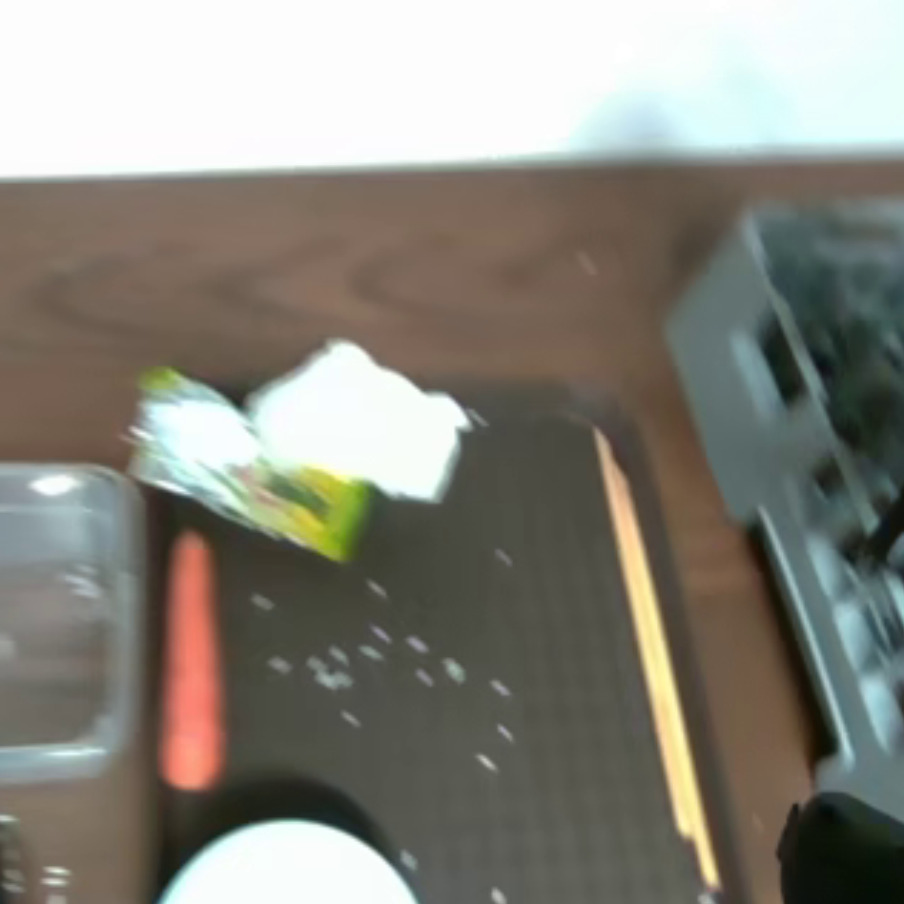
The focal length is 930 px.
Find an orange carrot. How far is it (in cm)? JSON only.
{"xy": [190, 676], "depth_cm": 45.9}
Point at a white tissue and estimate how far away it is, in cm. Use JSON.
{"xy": [350, 424], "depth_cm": 53.1}
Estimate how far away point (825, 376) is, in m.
0.601
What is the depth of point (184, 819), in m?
0.453
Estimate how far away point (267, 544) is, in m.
0.521
